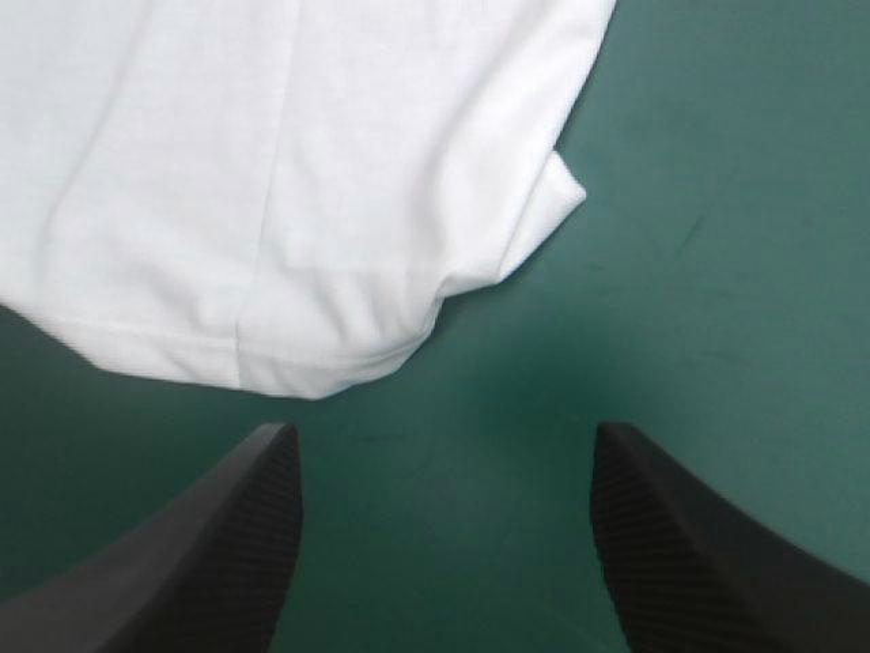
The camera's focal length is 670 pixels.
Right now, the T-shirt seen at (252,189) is 18.5 centimetres from the gripper tips.
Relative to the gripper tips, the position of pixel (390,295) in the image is higher.
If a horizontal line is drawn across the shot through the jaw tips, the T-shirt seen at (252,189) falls above it.
